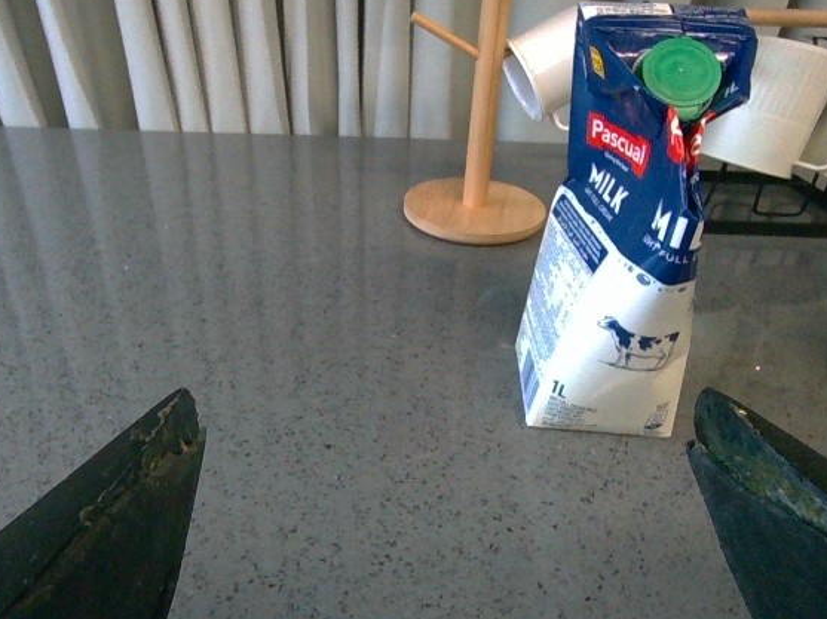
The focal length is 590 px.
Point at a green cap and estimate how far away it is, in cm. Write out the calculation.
Position in the image: (682, 71)
Edge pixels: (654, 47), (712, 98)
Apparent span = sqrt((712 - 654)**2 + (98 - 47)**2) = 77 px
Physical span ~ 3.0 cm
Depth = focal length * physical span / apparent span = 590 * 3.0 / 77 = 23.0 cm
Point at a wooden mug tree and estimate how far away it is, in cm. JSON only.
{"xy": [474, 208], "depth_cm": 52.4}
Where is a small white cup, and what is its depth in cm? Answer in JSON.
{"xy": [763, 134], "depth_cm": 45.6}
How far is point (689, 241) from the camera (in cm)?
22.0
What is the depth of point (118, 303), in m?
0.397
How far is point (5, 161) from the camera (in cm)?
62.5
